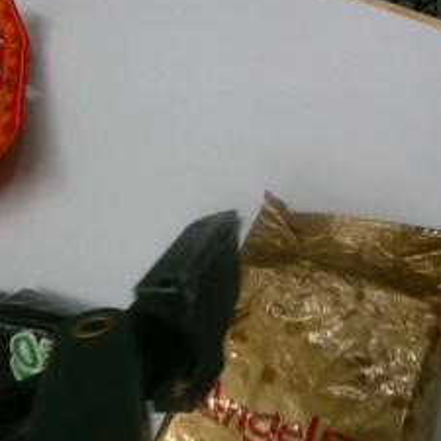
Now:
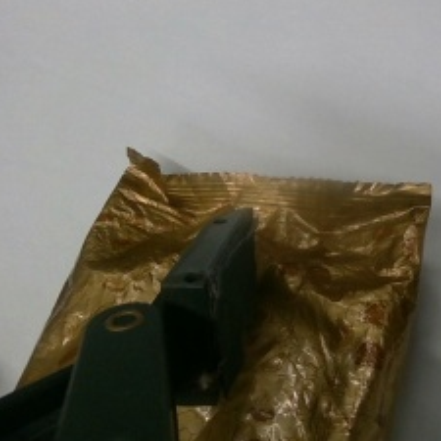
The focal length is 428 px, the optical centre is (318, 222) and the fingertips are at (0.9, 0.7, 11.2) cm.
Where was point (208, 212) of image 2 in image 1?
[315, 239]
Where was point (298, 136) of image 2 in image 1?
[383, 194]
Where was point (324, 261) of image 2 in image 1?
[397, 277]
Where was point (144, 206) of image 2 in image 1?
[275, 231]
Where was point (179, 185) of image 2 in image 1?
[298, 219]
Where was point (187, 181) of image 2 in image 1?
[303, 217]
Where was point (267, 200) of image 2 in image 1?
[357, 234]
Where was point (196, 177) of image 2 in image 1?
[310, 215]
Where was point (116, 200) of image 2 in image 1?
[258, 225]
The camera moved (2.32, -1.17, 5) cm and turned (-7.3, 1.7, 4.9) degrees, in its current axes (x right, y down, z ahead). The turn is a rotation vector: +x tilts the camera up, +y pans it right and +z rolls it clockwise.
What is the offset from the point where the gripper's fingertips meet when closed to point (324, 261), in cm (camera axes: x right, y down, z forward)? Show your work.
Match in image 1: (397, 277)
Lens distortion: small
Corrected for the turn = (397, 277) rotated by (7.3, -1.7, -4.9) degrees = (385, 216)
Disparity in x = 385 - 324 = 61 px
Pixels from centre = 385 - 318 = 67 px
Depth = (focal length × move right - pixels from centre × move ahead) / disparity = (428 × 2.32 - 67 × 5) / 61 = (992.96 - 335) / 61 = 657.96 / 61 = 10.8 cm
Right of the camera = (x - centre x) × depth / focal length = (324 - 318) × 10.8 / 428 = 0.2 cm
Down from the camera = (y - centre y) × depth / focal length = (261 - 222) × 10.8 / 428 = 1.0 cm
From the fingertips = (right, down, depth) - fingertips = (0.2, 1.0, 10.8) - (0.9, 0.7, 11.2) = (-0.7, 0.3, -0.4) cm
Between the fingers? yes
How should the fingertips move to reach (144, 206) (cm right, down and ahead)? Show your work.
Match in image 1: (275, 231)
Lens distortion: small
Corrected for the turn = (275, 231) rotated by (7.3, -1.7, -4.9) degrees = (260, 181)
Disparity in x = 260 - 144 = 116 px
Pixels from centre = 260 - 318 = -58 px
Depth = (focal length × move right - pixels from centre × move ahead) / disparity = (428 × 2.32 - (-58) × 5) / 116 = (992.96 - (-290)) / 116 = 1282.96 / 116 = 11.1 cm
Right of the camera = (x - centre x) × depth / focal length = (144 - 318) × 11.1 / 428 = -4.5 cm
Down from the camera = (y - centre y) × depth / focal length = (206 - 222) × 11.1 / 428 = -0.4 cm
From the fingertips = (right, down, depth) - fingertips = (-4.5, -0.4, 11.1) - (0.9, 0.7, 11.2) = (-5.4, -1.1, -0.1) cm
Between the fingers? no
